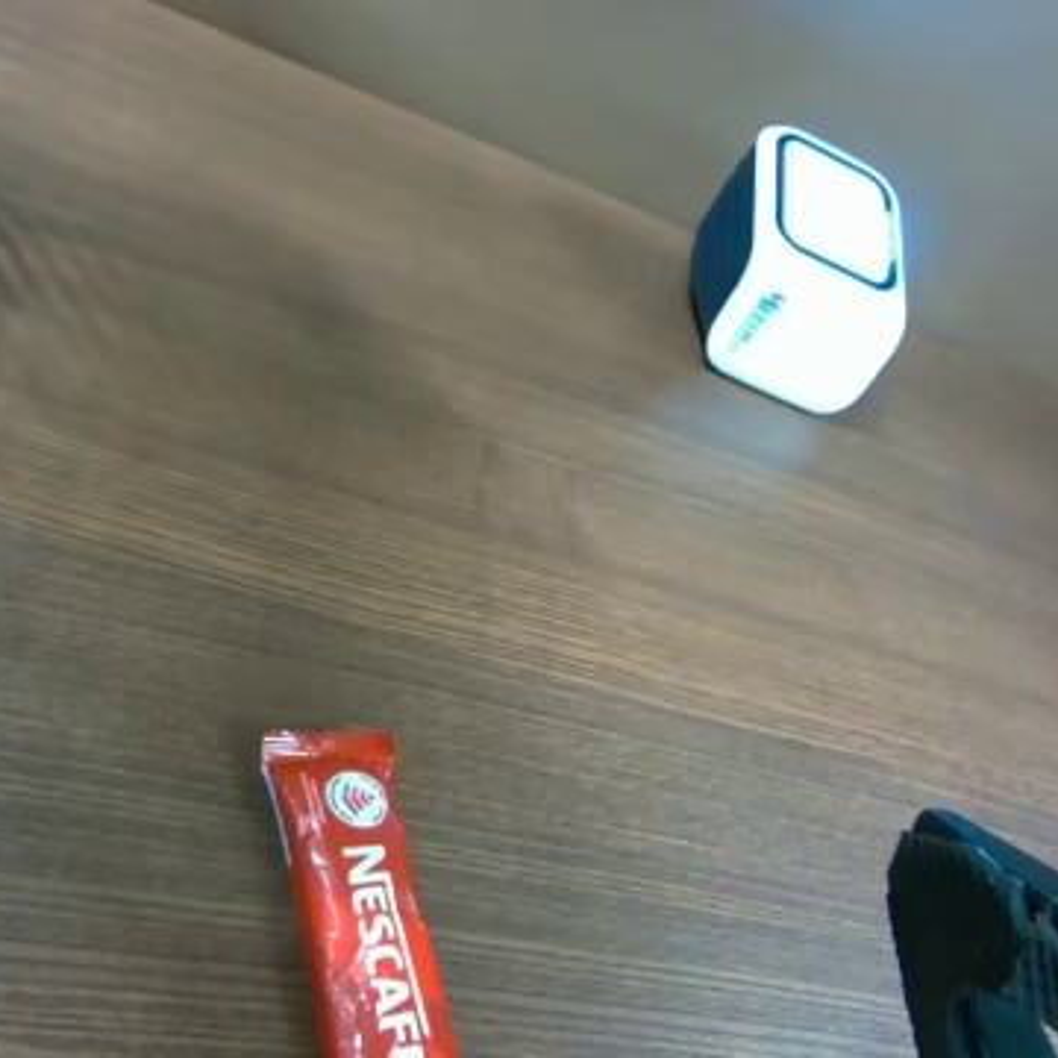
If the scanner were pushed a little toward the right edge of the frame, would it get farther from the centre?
yes
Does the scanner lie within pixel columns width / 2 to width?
yes
